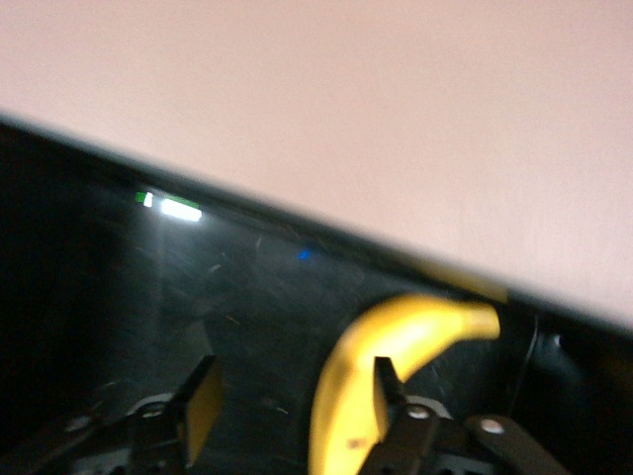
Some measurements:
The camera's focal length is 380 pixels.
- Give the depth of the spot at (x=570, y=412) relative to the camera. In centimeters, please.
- Roughly 21.4 centimeters.
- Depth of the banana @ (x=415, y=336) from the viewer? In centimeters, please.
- Roughly 21.4 centimeters.
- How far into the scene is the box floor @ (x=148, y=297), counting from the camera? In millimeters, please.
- Roughly 244 millimeters.
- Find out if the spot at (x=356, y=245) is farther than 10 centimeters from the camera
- Yes.
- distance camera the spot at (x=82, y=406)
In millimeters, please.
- Roughly 244 millimeters.
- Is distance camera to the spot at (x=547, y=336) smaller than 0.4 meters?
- Yes.
